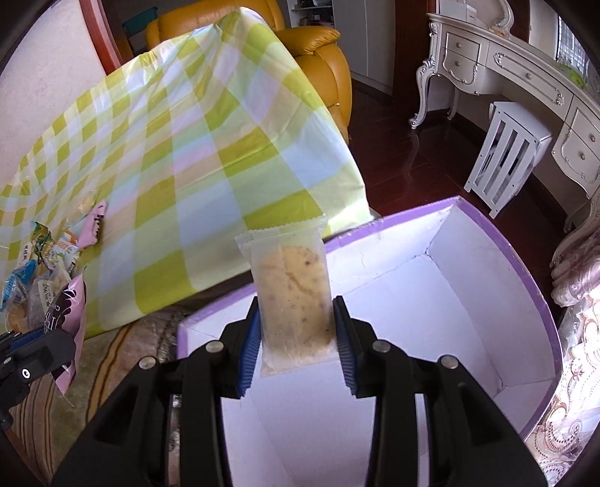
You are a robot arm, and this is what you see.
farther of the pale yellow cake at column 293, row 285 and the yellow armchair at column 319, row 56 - the yellow armchair
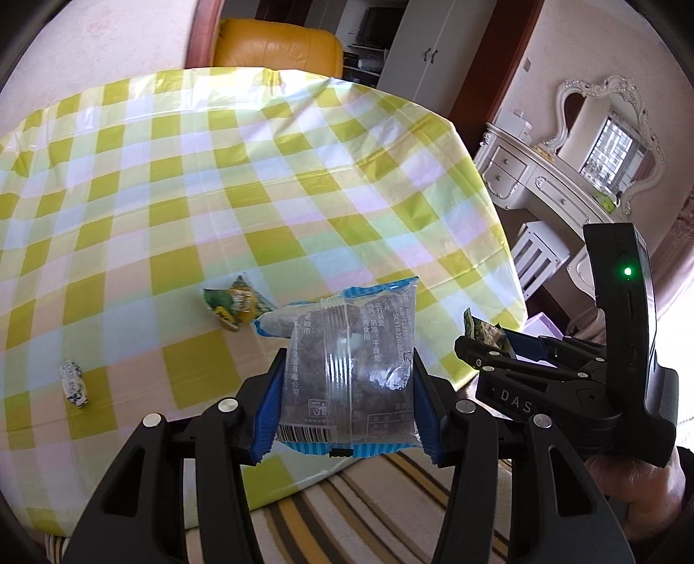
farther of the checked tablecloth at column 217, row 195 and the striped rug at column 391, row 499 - the checked tablecloth
